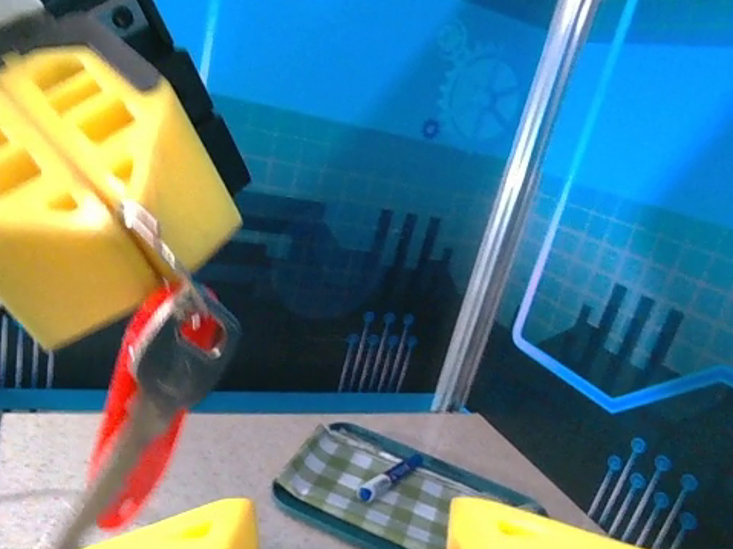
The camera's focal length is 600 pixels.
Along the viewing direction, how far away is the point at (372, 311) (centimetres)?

about 94.5 centimetres

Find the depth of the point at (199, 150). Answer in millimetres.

about 122 millimetres

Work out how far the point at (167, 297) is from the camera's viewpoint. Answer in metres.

about 0.100 metres

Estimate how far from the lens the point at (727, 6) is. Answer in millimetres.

about 720 millimetres

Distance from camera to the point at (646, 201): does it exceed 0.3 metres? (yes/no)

yes

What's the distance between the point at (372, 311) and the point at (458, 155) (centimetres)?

about 27.0 centimetres

